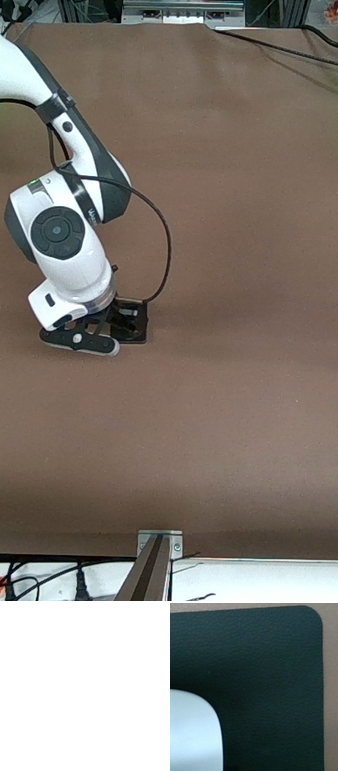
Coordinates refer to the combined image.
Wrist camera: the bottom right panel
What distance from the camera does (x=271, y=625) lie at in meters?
0.162

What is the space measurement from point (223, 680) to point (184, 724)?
0.098 ft

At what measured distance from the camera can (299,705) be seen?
17.3 centimetres

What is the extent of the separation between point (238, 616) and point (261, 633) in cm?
1.4

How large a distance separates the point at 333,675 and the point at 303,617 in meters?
0.034

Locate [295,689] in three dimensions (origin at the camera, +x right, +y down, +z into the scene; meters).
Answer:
(0.020, 0.001, 0.171)

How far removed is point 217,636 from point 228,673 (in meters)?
0.019

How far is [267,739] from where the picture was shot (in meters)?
0.171

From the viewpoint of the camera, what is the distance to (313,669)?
17.2cm

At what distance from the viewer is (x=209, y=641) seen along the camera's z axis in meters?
0.155

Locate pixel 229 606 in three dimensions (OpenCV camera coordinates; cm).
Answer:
(-1.2, -3.9, 15.6)

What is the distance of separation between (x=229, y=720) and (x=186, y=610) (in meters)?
0.058

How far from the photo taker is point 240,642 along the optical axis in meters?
0.159

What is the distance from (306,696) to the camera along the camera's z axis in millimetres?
174

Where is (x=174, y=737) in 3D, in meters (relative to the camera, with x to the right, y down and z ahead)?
(-0.035, 0.023, 0.142)

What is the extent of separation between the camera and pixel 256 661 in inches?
6.42

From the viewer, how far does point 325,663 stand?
0.175m
